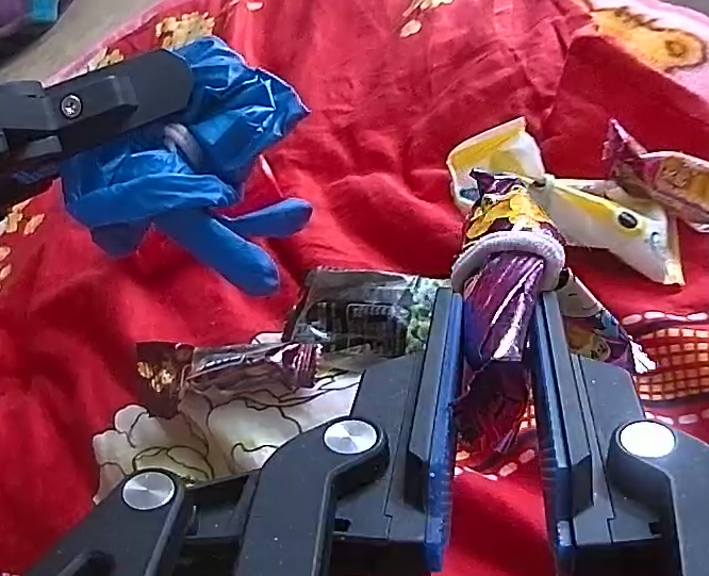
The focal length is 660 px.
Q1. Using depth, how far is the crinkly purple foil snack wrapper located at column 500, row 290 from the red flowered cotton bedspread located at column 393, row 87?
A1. 29.7 centimetres

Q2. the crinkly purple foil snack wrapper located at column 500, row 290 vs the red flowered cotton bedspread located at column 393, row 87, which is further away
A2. My answer is the red flowered cotton bedspread.

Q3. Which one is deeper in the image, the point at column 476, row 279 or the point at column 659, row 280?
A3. The point at column 659, row 280, by depth.

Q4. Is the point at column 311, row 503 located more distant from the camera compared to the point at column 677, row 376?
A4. no

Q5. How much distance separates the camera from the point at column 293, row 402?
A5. Roughly 26.2 centimetres from the viewpoint.

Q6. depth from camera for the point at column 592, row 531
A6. About 6.9 centimetres.

